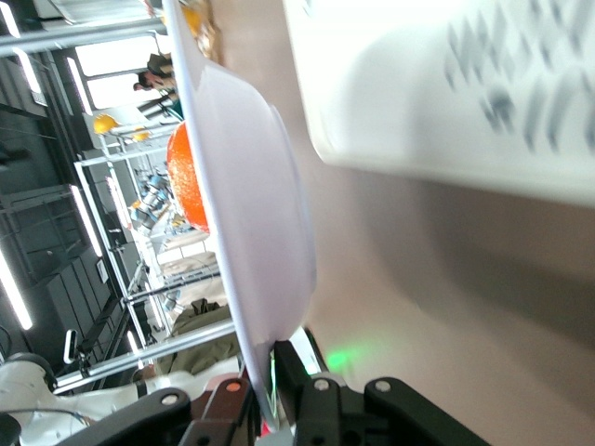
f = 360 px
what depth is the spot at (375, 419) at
Approximately 9.9 centimetres.
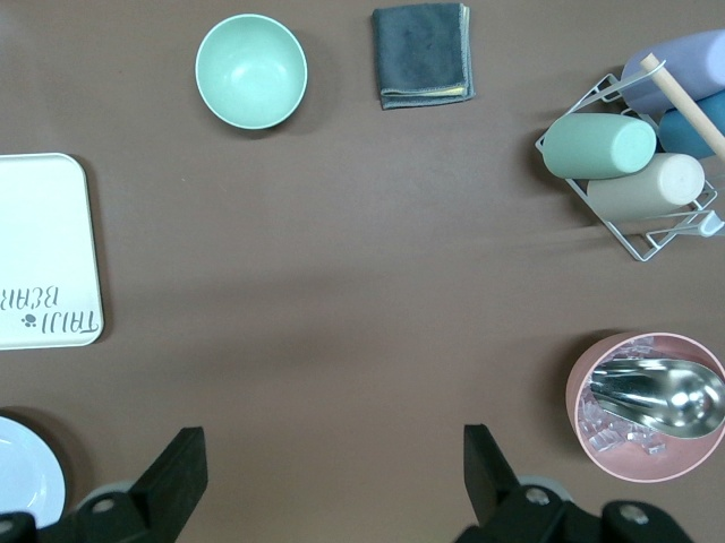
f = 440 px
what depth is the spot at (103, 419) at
Approximately 63.7 centimetres.
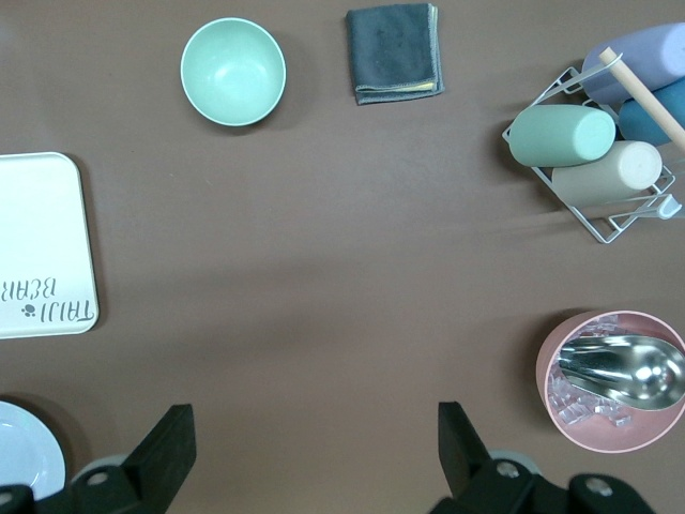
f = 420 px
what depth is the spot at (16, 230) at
Approximately 60.4 centimetres.
